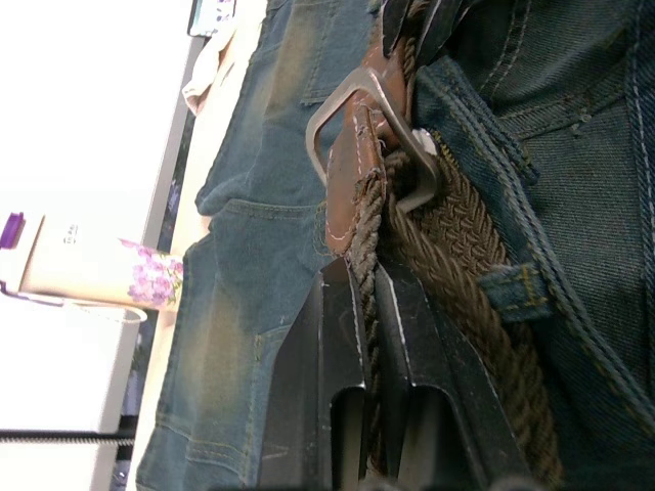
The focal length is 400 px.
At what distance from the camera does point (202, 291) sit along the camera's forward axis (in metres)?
0.401

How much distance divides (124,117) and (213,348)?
63.5cm

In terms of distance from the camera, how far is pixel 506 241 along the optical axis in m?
0.108

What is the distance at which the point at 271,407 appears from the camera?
0.201ft

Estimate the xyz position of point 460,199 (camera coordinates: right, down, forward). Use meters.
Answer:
(0.038, -0.013, 0.114)

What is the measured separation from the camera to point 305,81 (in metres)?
0.329

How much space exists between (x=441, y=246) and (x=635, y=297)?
0.173ft

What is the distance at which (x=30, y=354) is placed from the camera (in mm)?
590

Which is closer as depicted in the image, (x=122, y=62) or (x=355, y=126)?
(x=355, y=126)

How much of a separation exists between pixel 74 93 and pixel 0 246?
49.5cm

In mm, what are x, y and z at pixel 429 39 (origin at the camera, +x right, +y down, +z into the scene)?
(32, -65, 126)

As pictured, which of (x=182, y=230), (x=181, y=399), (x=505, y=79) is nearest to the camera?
(x=505, y=79)

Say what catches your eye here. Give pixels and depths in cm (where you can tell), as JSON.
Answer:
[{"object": "braided belt", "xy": [450, 247]}, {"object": "buckle", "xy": [370, 135], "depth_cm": 11.0}]

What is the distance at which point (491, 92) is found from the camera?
0.503ft

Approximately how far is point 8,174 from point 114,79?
278 mm

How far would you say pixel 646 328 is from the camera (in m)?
0.102

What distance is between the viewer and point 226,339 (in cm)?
33.1

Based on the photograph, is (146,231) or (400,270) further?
(146,231)
